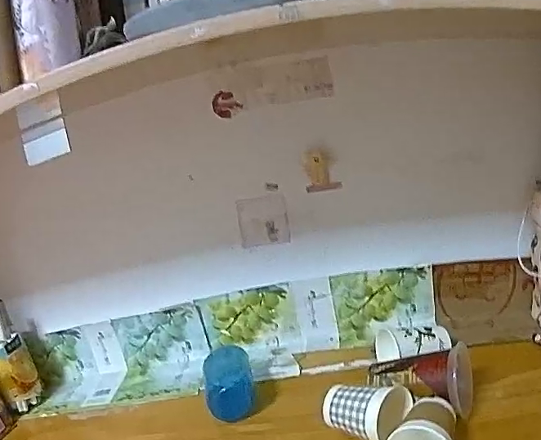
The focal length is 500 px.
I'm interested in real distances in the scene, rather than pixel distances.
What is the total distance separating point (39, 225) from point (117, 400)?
31.3cm

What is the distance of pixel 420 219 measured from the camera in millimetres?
718

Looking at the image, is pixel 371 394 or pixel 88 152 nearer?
pixel 371 394

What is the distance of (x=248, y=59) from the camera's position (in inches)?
26.94

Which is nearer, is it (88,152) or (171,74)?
(171,74)

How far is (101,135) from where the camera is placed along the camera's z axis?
0.731 m

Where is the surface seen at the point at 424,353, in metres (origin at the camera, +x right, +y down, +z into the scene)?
(0.178, 0.151, 0.547)

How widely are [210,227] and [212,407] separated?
10.52 inches

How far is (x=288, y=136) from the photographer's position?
2.326 ft

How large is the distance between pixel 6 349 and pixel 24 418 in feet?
0.402

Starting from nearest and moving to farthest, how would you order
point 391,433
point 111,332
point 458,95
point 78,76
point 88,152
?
point 78,76, point 391,433, point 458,95, point 88,152, point 111,332

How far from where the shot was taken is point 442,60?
659 mm

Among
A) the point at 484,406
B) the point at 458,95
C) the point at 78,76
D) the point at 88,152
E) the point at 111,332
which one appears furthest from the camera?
the point at 111,332

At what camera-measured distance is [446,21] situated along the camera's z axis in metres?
0.469

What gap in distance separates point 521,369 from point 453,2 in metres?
0.475

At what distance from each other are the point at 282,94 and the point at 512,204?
1.209 ft

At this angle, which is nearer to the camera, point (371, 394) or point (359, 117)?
point (371, 394)

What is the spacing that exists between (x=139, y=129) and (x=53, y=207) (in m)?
0.189

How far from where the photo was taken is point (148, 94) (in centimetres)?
71.1

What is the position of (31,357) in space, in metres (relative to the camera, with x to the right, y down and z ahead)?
(-0.446, 0.218, 0.832)

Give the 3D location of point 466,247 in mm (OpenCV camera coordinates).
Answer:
(290, 32, 719)

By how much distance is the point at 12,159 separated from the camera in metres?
0.749

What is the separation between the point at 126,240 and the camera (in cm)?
76.9
